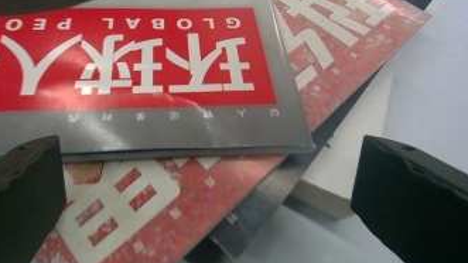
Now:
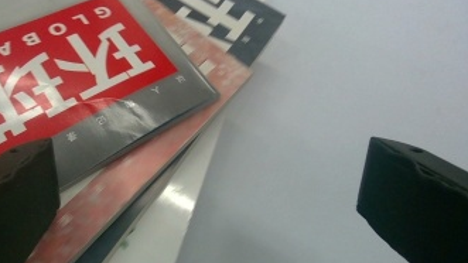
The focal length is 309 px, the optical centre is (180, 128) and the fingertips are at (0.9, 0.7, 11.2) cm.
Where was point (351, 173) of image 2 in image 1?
out of view
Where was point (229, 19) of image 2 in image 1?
out of view
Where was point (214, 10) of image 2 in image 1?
out of view
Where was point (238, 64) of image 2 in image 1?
[413, 7]
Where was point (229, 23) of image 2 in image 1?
out of view
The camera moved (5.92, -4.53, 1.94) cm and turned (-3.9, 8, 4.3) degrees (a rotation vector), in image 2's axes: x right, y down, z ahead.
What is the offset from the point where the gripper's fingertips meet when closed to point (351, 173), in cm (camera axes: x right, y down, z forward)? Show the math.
In image 1: out of view, so can't triangulate
Depth by eye ≈ 15.1 cm
Right of the camera = (x - centre x) · depth / focal length = (351 - 180) · 15.1 / 309 = 8.4 cm
Down from the camera = (y - centre y) · depth / focal length = (173 - 128) · 15.1 / 309 = 2.2 cm
From the fingertips = (right, down, depth) - fingertips = (8.4, 2.2, 15.1) - (0.9, 0.7, 11.2) = (7.5, 1.5, 3.9) cm
Is that point where the fingertips would close? no
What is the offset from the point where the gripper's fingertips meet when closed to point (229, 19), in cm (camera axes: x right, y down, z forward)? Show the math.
In image 1: out of view, so can't triangulate
Depth by eye ≈ 14.8 cm
Right of the camera = (x - centre x) · depth / focal length = (229 - 180) · 14.8 / 309 = 2.3 cm
Down from the camera = (y - centre y) · depth / focal length = (19 - 128) · 14.8 / 309 = -5.2 cm
From the fingertips = (right, down, depth) - fingertips = (2.3, -5.2, 14.8) - (0.9, 0.7, 11.2) = (1.4, -5.9, 3.6) cm
Is that point where the fingertips would close? no
